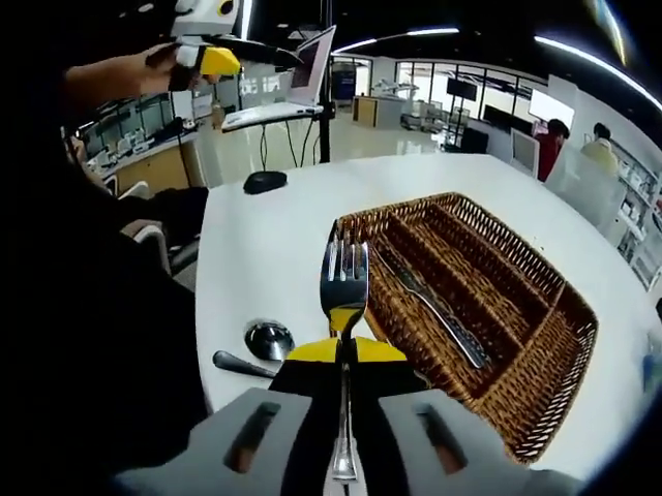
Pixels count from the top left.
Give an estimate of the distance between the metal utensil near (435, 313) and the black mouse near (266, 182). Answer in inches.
Straight line: 16.0in.
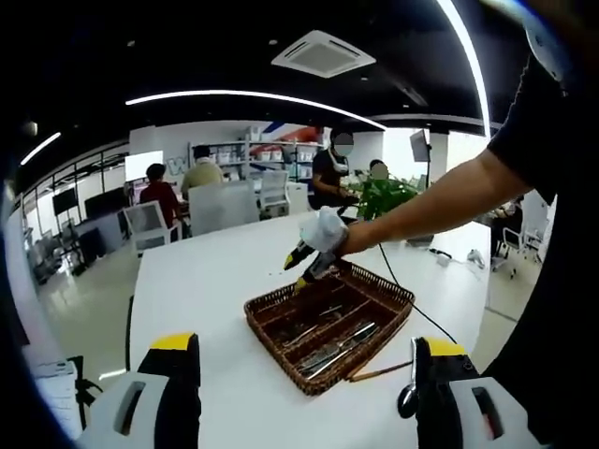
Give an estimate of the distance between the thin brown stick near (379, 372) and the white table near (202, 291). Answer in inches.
Straight line: 20.5in.
